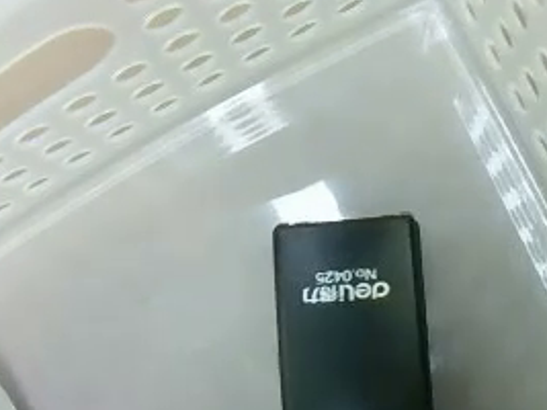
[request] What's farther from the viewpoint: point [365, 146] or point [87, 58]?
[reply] Point [365, 146].
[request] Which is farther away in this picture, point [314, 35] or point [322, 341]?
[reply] Point [314, 35].
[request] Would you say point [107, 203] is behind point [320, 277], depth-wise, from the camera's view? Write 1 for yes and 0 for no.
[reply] 1
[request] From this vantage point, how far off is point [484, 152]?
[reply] About 17.6 cm.
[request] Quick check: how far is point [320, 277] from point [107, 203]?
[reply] About 7.1 cm.
